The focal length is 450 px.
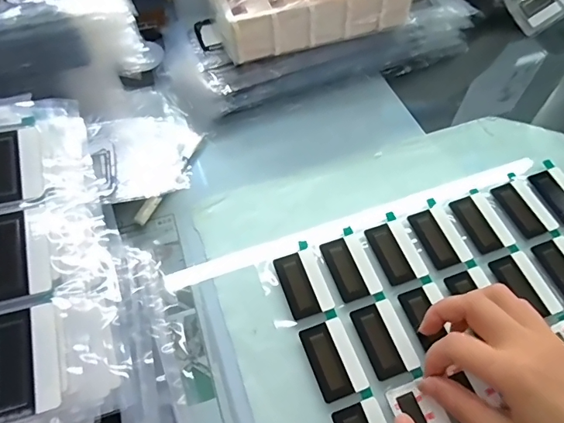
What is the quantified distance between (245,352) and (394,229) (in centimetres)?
16.0

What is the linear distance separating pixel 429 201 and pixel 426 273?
7.1 centimetres

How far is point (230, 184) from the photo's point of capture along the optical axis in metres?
0.424

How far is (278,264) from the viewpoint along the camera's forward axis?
36.9 centimetres

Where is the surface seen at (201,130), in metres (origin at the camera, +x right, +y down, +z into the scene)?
(-0.078, -0.079, 0.440)

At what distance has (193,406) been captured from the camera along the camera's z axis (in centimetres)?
31.5

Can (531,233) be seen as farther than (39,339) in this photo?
Yes

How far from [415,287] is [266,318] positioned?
0.397 ft

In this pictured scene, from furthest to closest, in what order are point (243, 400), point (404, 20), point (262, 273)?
1. point (404, 20)
2. point (262, 273)
3. point (243, 400)

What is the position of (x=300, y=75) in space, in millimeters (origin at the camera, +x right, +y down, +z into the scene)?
(18, -135, 448)

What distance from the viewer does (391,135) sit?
0.453 metres

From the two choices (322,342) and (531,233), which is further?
(531,233)

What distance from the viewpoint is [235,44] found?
410 mm

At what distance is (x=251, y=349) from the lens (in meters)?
0.340

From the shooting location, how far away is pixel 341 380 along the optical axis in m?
0.323

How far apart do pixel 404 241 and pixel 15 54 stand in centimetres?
34.5

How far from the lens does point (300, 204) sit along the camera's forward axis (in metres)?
0.406

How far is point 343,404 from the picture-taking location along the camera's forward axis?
31.4 cm

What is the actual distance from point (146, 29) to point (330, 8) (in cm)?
22.8

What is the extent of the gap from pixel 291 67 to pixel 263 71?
29 millimetres

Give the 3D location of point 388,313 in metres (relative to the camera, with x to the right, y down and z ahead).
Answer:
(0.082, 0.079, 0.348)

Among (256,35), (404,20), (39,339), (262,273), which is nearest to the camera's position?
(39,339)

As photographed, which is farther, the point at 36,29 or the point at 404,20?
the point at 404,20
